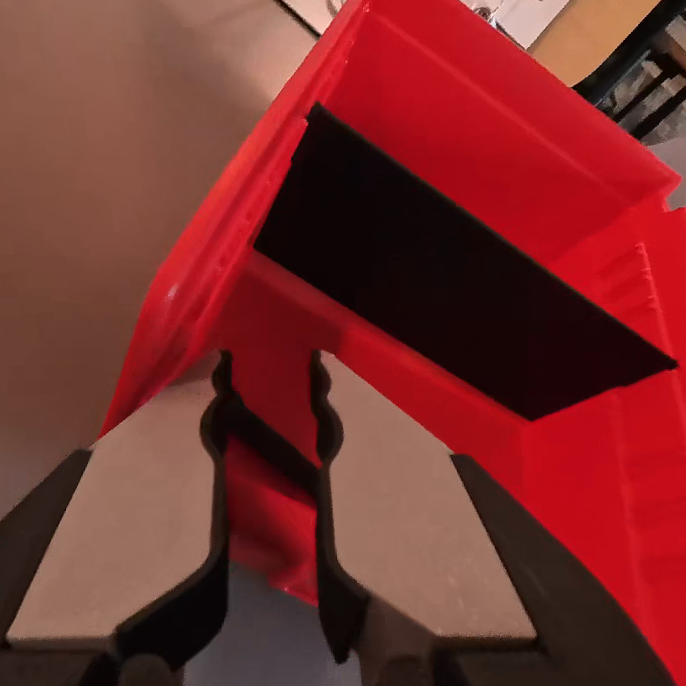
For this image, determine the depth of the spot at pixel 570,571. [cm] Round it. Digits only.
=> 7
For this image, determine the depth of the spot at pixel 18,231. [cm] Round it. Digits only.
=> 19
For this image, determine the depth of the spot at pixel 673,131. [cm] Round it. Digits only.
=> 528
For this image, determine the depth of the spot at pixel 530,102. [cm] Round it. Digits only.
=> 30
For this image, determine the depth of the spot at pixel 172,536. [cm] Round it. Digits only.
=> 7
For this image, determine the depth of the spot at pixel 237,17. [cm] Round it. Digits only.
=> 39
